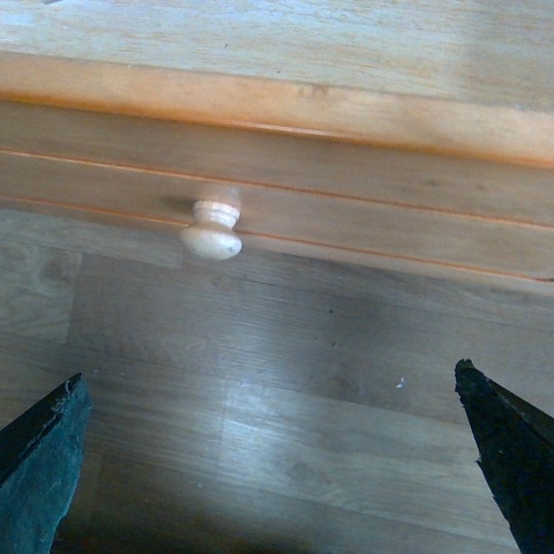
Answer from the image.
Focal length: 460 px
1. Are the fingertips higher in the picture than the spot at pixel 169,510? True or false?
True.
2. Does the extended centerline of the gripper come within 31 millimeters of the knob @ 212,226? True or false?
True.
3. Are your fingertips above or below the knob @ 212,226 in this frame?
In the frame, the fingertips are below the knob @ 212,226.
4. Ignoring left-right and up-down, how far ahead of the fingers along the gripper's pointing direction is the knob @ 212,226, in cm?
Around 8.6 centimeters to go.
